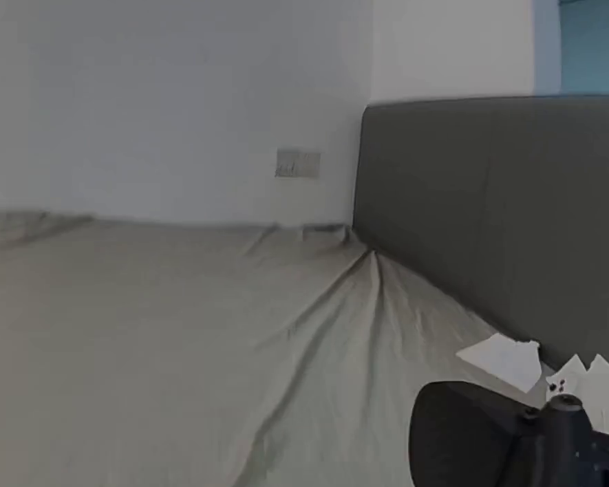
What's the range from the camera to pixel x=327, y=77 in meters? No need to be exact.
1.44
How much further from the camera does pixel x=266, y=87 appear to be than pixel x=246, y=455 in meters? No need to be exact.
0.95
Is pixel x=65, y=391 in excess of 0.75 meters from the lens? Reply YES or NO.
NO
